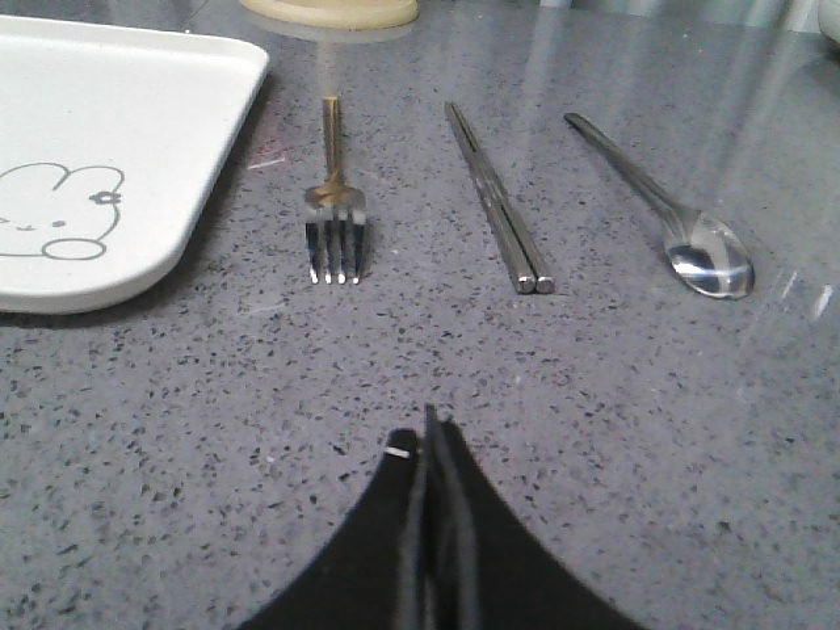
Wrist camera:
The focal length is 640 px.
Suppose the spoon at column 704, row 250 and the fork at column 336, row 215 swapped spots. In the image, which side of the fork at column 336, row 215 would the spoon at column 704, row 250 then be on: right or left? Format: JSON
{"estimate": "left"}
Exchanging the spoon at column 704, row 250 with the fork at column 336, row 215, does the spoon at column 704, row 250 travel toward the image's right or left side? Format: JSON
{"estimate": "left"}
